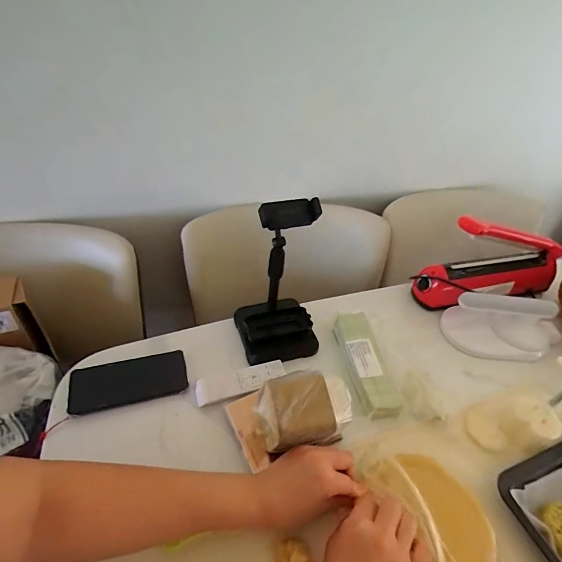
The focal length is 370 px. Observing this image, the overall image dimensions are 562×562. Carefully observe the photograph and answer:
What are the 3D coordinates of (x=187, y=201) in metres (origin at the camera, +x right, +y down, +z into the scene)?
(-0.173, -0.149, 0.682)

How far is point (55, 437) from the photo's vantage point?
0.479 metres

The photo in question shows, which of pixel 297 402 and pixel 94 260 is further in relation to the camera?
pixel 94 260

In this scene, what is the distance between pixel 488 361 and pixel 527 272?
22.8 centimetres

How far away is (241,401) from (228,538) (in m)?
0.160

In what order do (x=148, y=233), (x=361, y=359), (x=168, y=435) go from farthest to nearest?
(x=148, y=233) > (x=361, y=359) > (x=168, y=435)

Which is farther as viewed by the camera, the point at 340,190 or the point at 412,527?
the point at 340,190

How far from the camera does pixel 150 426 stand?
50.9 cm

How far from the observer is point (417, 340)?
0.665 metres

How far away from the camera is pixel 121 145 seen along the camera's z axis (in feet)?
1.634

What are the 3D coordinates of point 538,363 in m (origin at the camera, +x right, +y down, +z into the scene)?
(0.441, 0.142, 0.631)

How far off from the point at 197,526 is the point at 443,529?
281mm

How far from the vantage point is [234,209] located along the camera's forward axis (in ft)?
2.483

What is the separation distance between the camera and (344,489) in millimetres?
405

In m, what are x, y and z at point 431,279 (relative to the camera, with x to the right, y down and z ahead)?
(0.286, -0.002, 0.700)

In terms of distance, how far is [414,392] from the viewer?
561mm

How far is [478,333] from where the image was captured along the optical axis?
0.687 m

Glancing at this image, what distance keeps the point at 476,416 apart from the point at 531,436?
2.70 inches

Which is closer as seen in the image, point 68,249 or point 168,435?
point 168,435

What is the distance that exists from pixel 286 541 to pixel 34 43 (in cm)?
54.4

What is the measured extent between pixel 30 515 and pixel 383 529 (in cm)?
31.8

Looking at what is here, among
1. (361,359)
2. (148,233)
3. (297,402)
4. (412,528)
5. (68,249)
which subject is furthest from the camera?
(148,233)

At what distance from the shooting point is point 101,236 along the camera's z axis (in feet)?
2.163
